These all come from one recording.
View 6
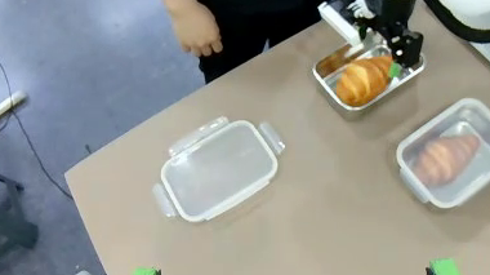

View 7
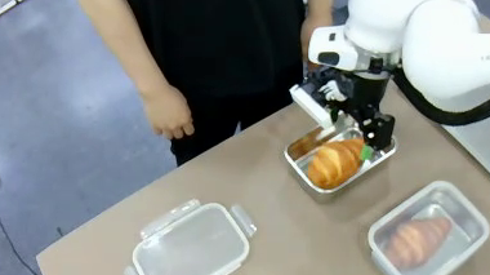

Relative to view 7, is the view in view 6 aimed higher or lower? lower
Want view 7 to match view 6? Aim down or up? down
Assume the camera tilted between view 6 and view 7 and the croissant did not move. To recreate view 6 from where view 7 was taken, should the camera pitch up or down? down
